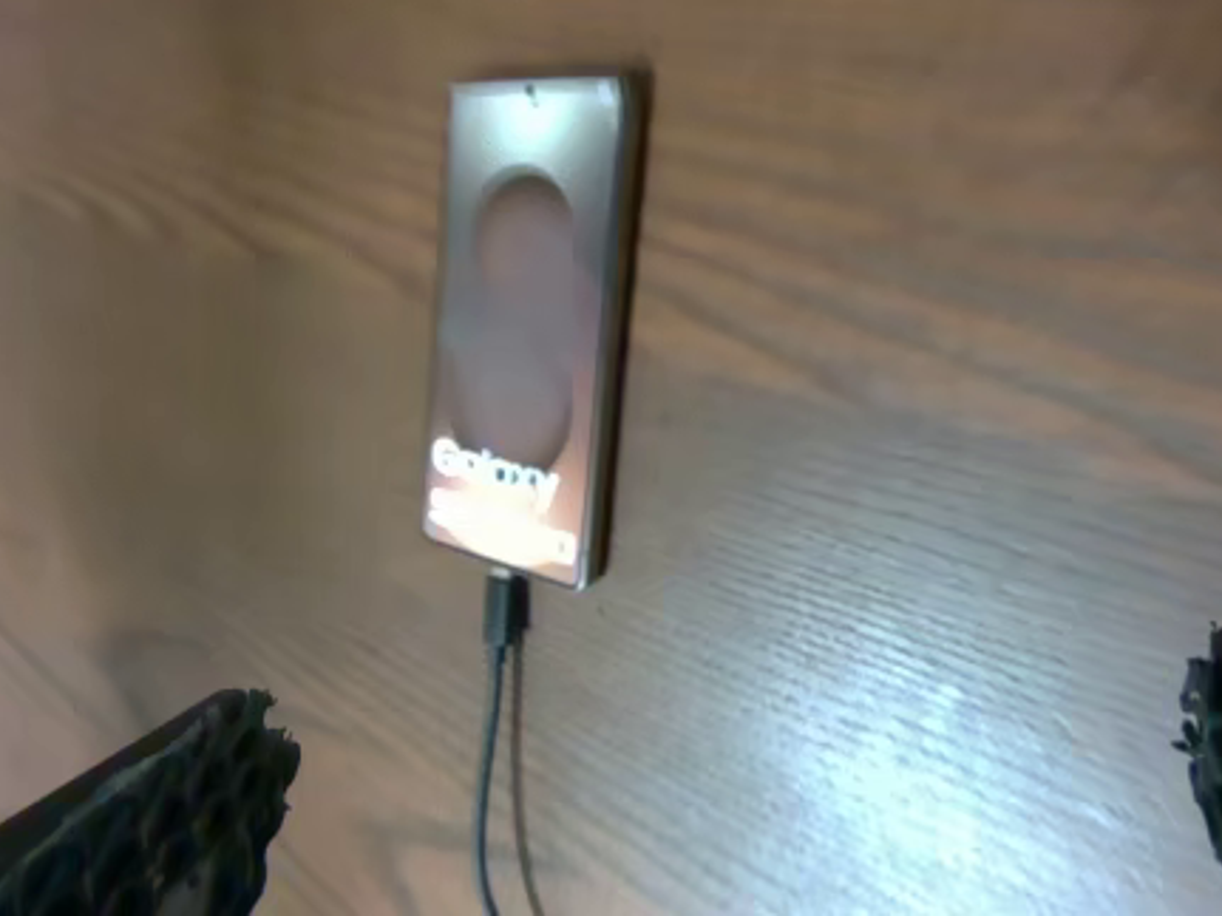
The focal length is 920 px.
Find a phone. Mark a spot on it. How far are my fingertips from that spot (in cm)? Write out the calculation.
Where the fingertips would meet: pixel (698, 739), depth ≈ 9.5 cm
Phone: pixel (542, 174), depth ≈ 29.6 cm
Forward = object depth - fingertip depth = 29.6 - 9.5 = 20.1 cm
Right of the fingertips ≈ -5.1 cm
Down from the fingertips ≈ -10.8 cm
Total distance = sqrt(forward^2 + right^2 + down^2) = sqrt(20.1^2 + (-5.1)^2 + (-10.8)^2) = 23.4 cm
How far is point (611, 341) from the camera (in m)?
0.290
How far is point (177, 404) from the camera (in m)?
0.422
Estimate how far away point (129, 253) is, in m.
0.436
